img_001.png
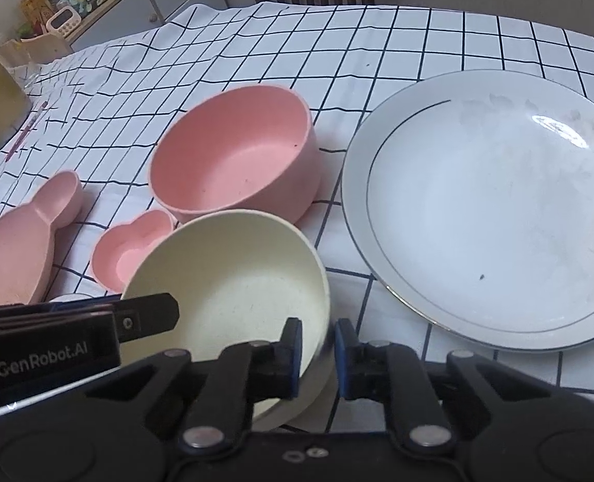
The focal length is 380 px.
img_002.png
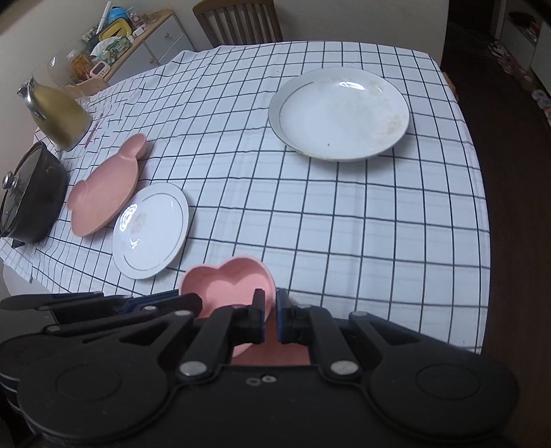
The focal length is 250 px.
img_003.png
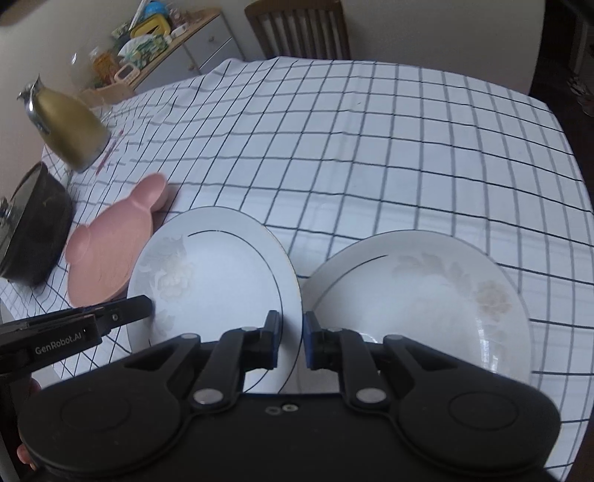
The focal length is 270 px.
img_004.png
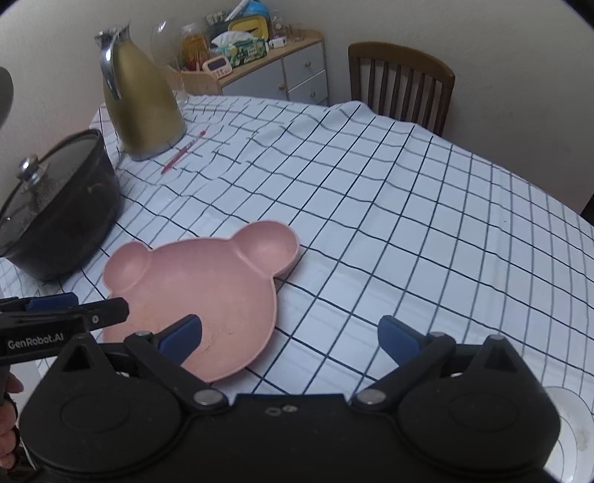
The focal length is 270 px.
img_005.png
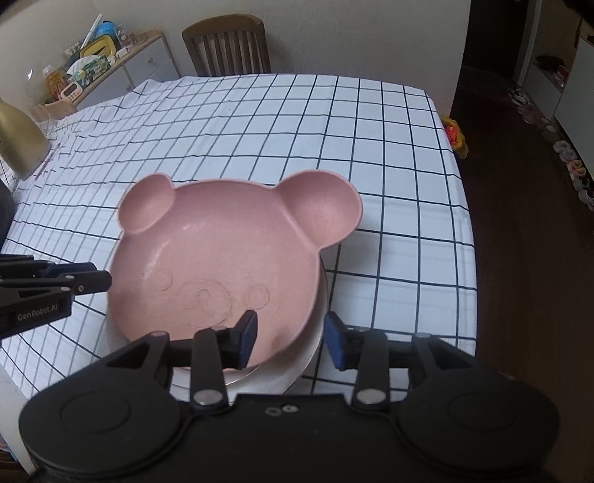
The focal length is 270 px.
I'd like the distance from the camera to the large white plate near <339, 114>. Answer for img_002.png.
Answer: 14.0in.
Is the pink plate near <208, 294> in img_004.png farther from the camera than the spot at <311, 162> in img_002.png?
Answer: Nope.
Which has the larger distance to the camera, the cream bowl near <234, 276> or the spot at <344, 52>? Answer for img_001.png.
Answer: The spot at <344, 52>.
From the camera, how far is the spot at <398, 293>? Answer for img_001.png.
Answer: 7.0in.
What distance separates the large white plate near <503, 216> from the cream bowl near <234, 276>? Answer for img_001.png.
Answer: 6.5in.
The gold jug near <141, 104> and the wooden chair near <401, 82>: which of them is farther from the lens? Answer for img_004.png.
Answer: The wooden chair.
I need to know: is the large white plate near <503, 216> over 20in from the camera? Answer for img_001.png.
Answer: Nope.
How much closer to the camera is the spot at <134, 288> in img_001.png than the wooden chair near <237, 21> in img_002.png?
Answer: 28.5in.
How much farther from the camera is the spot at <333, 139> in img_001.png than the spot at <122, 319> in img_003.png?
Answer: 4.9in.
